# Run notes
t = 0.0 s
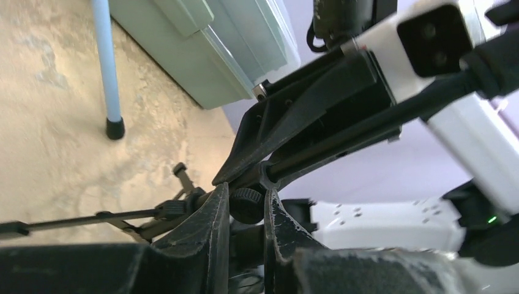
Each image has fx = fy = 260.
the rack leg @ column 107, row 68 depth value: 25.7 cm
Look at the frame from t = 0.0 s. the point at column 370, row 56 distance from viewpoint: 16.8 cm
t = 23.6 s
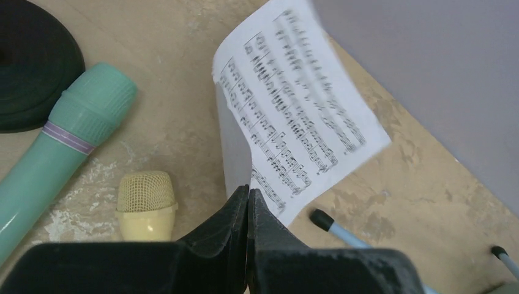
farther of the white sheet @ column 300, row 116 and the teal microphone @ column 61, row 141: The white sheet
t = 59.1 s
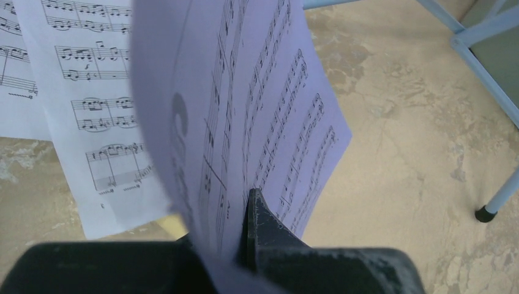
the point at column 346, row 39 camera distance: 33.7 cm
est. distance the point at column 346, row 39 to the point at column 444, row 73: 17.7 cm
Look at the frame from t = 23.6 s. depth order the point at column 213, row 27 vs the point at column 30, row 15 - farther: The point at column 213, row 27
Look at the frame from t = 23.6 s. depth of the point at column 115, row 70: 21.0 cm
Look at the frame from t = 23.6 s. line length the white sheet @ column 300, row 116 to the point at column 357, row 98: 7.5 cm
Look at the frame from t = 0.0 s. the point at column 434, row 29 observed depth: 15.3 cm
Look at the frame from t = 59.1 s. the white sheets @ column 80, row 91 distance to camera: 19.8 cm
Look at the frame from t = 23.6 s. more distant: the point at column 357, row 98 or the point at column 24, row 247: The point at column 357, row 98
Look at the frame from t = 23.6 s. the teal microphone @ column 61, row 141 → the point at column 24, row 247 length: 9.6 cm
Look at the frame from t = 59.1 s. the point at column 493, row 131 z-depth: 42.2 cm
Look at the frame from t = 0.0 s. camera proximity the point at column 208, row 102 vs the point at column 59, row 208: The point at column 59, row 208
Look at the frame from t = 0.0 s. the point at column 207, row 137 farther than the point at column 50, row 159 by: 27.4 cm
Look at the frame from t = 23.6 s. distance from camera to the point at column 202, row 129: 27.7 cm
